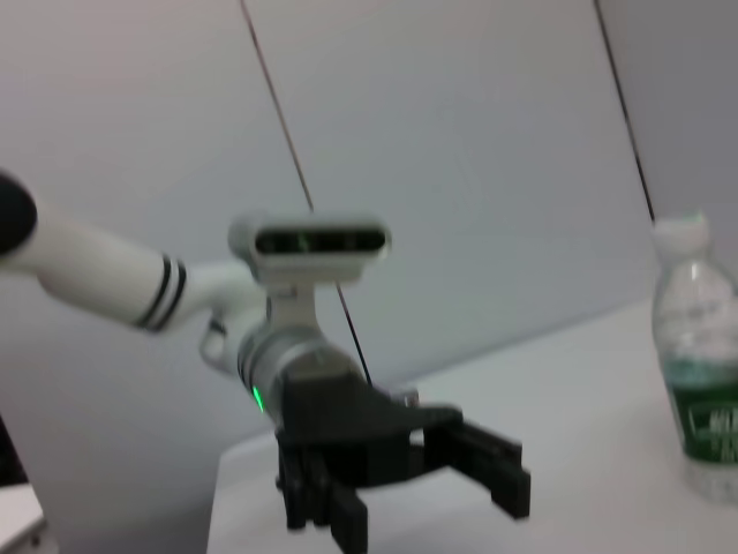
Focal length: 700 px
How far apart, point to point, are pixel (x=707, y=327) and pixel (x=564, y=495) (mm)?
166 millimetres
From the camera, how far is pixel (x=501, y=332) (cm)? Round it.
89 centimetres
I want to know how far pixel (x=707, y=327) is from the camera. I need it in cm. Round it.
41 centimetres
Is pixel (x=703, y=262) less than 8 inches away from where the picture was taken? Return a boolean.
False
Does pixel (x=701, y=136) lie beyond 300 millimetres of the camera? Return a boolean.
True
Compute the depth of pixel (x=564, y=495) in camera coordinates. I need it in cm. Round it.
50 centimetres
